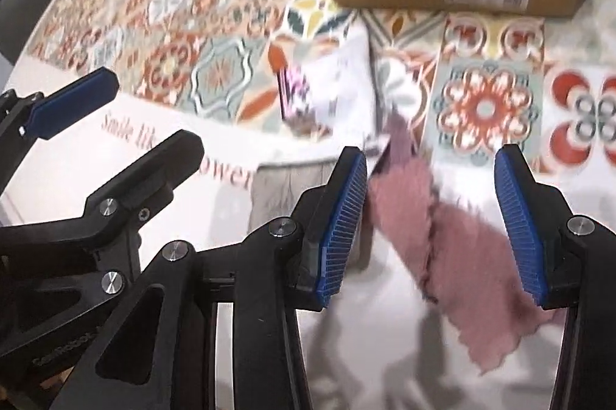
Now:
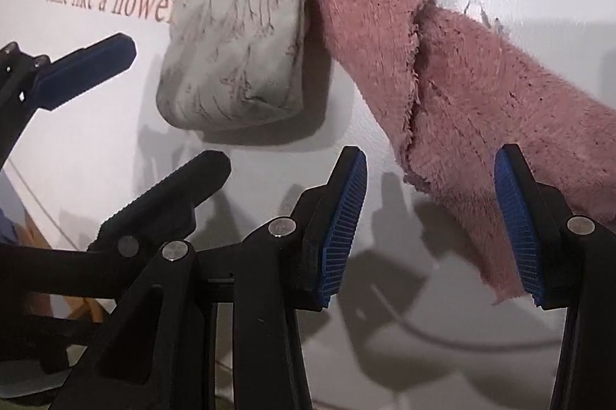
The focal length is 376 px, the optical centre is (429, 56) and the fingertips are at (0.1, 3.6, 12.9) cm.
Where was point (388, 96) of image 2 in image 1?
[412, 251]
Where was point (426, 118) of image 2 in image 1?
[436, 264]
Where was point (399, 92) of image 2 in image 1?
[420, 249]
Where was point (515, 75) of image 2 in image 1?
[488, 239]
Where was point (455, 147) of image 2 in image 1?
[452, 280]
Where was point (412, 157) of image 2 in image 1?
[427, 286]
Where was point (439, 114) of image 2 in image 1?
[443, 262]
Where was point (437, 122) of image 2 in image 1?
[442, 266]
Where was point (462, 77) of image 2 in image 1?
[456, 241]
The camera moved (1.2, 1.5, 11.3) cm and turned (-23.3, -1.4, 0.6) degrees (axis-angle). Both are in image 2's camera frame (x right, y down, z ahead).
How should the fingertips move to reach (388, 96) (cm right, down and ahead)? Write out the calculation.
In image 1: (412, 251)
Lens distortion: large, but it has little effect on this depth
With the camera's turn undone = (412, 251) rotated by (23.3, 1.4, -0.6) degrees = (424, 83)
Parallax in x = 424 - 388 = 36 px
Pixels from centre = 424 - 429 = -5 px
Depth = (focal length * move right - pixels from centre * move ahead) / parallax = (376 * 1.2 - (-5) * 11.3) / 36 = (451.2 - (-56.5)) / 36 = 507.7 / 36 = 14.1 cm
Right of the camera = (x - centre x) * depth / focal length = (388 - 429) * 14.1 / 376 = -1.5 cm
Down from the camera = (y - centre y) * depth / focal length = (96 - 56) * 14.1 / 376 = 1.5 cm
Offset = (right, down, depth) - fingertips = (-1.5, 1.5, 14.1) - (0.1, 3.6, 12.9) = (-1.6, -2.1, 1.2) cm
If I closed now, would that point be between the fingertips? no
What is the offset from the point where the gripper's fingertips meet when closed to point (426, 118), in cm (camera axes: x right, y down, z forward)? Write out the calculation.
In image 1: (436, 264)
Lens distortion: too large to triangulate
Depth by eye ≈ 14.1 cm
Right of the camera = (x - centre x) * depth / focal length = (426 - 429) * 14.1 / 376 = -0.1 cm
Down from the camera = (y - centre y) * depth / focal length = (118 - 56) * 14.1 / 376 = 2.3 cm
Offset = (right, down, depth) - fingertips = (-0.1, 2.3, 14.1) - (0.1, 3.6, 12.9) = (-0.2, -1.3, 1.2) cm
If I closed now, would that point be between the fingertips? maybe
